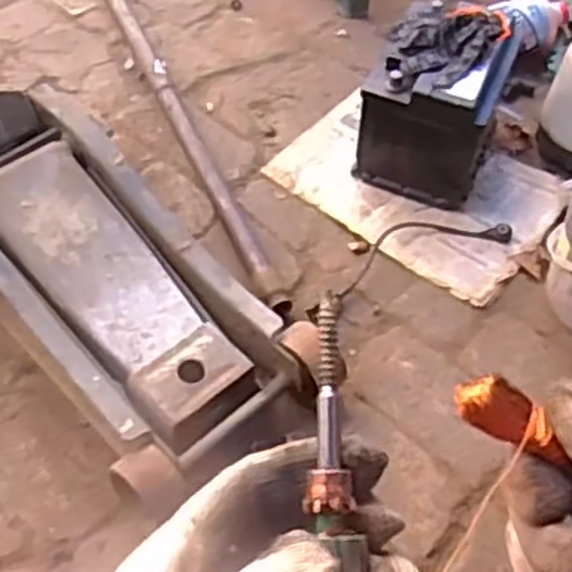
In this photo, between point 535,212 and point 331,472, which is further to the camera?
point 535,212

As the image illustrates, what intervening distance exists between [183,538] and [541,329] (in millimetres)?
859

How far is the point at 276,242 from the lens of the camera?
111.1 cm

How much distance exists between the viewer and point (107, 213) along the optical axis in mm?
1004

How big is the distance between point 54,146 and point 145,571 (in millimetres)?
824

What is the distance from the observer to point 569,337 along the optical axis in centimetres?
102.9

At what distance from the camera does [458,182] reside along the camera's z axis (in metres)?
1.12

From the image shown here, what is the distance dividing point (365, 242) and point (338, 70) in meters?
0.34

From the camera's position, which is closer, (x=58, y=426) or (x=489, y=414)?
(x=489, y=414)

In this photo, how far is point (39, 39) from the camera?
1.33 metres

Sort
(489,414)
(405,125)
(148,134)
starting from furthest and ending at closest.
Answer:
(148,134)
(405,125)
(489,414)

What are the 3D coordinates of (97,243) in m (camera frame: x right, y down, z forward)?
(-0.216, -0.050, 0.986)

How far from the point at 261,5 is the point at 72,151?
516 mm

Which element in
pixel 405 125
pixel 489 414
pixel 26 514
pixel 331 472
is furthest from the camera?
pixel 405 125

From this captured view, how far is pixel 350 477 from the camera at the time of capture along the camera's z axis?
282 millimetres

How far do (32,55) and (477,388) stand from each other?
45.32 inches

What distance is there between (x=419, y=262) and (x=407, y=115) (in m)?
0.19

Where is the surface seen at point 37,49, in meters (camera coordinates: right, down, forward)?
(-0.387, -0.369, 1.318)

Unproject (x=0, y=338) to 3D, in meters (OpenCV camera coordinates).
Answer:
(-0.335, 0.061, 1.029)

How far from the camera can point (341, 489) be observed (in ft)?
0.91

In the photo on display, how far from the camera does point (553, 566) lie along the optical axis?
12.47 inches

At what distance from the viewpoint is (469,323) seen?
1.06 m

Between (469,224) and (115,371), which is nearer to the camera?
(115,371)
